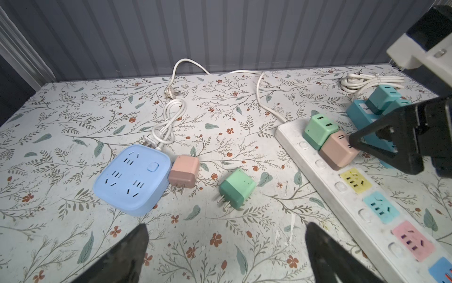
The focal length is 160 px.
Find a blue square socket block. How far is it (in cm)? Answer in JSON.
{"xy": [131, 185], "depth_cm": 24.1}
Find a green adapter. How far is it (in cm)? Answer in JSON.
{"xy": [320, 127], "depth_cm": 26.0}
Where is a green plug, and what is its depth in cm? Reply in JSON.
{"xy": [237, 187], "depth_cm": 24.4}
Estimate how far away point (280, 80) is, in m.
0.483
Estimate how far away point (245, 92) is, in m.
0.444
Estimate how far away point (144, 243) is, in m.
0.091
